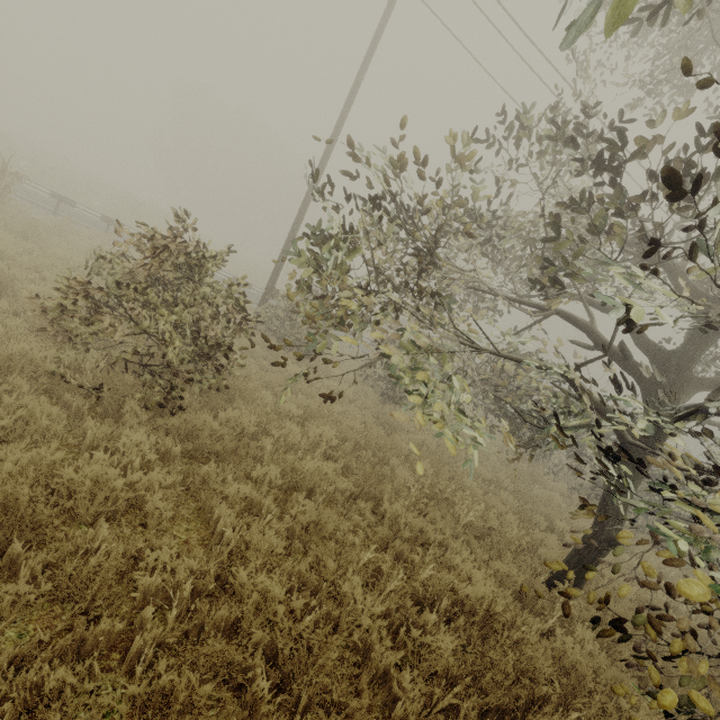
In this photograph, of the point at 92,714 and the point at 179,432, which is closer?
the point at 92,714

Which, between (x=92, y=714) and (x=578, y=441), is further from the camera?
(x=578, y=441)

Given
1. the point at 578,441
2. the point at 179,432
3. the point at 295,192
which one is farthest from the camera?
the point at 295,192

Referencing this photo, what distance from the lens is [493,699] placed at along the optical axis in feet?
11.3

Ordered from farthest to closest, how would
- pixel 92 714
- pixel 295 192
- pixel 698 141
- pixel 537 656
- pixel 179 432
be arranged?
pixel 295 192, pixel 179 432, pixel 537 656, pixel 698 141, pixel 92 714

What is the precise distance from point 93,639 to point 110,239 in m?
16.0

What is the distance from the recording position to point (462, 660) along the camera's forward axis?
13.0 feet

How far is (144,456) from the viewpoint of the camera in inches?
178

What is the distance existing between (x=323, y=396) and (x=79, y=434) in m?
3.11

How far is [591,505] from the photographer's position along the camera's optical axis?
134 inches

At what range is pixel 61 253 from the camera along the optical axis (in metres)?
9.45

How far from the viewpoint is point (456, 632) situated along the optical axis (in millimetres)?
4316

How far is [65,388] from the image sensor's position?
506 centimetres

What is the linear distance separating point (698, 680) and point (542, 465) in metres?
13.4

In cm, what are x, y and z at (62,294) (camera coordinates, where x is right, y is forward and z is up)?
(-402, 486, 89)

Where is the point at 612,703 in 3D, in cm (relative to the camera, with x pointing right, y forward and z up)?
(301, 429, -410)

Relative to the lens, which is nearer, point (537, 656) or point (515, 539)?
point (537, 656)

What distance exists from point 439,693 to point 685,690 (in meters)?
4.92

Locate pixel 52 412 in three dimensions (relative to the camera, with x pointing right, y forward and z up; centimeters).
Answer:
(-351, 411, -60)

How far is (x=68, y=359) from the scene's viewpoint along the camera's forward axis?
18.6ft

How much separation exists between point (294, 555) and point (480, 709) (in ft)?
8.08

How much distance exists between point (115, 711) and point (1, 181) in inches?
619
